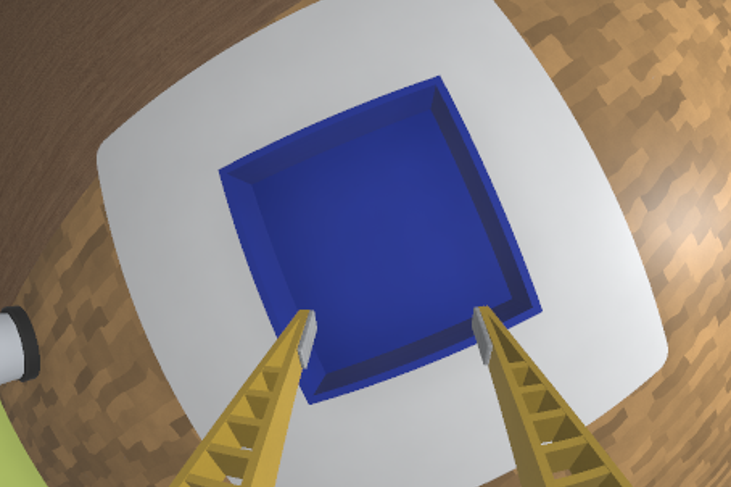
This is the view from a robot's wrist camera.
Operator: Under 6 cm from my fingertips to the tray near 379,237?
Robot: Nope
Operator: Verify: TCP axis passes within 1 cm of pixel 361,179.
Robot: Nope
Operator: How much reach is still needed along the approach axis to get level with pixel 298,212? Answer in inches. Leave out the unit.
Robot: 4
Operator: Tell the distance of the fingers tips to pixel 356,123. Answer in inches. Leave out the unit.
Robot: 5
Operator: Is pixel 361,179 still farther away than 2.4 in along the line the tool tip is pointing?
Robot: Yep
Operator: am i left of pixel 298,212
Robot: Nope
